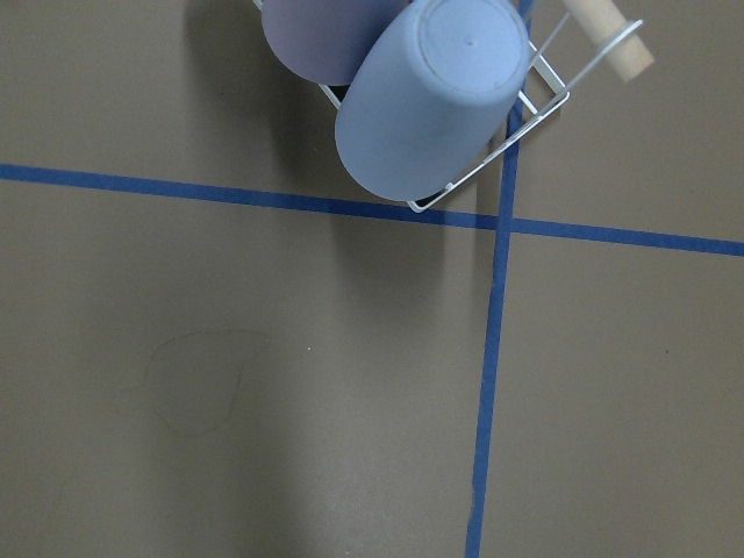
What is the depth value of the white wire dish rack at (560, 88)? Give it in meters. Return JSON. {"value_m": 0.370}
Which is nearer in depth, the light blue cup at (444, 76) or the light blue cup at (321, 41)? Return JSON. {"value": "light blue cup at (444, 76)"}
